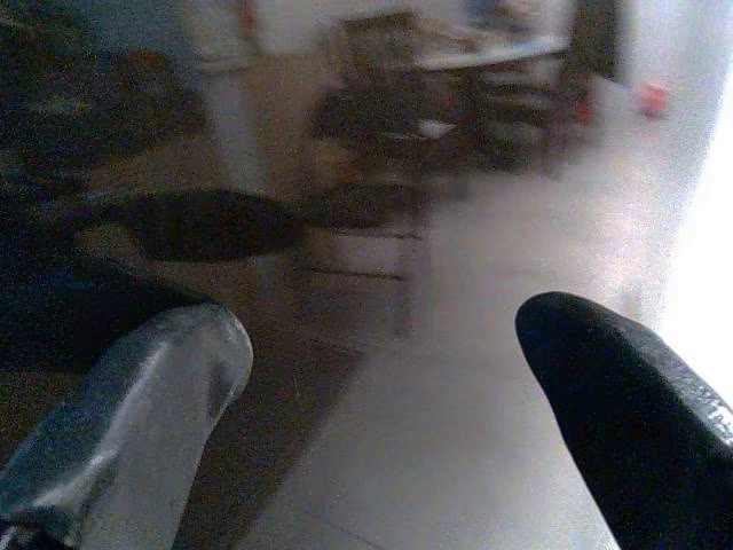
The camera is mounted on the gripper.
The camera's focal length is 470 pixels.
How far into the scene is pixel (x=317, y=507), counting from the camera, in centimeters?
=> 83.7cm
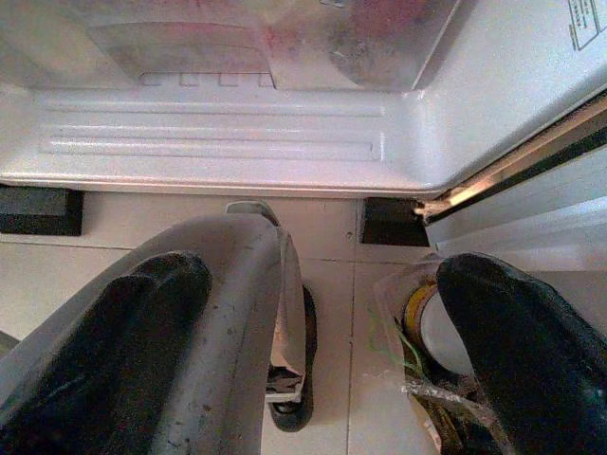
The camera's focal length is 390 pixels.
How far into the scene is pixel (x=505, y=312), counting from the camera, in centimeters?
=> 7.6cm
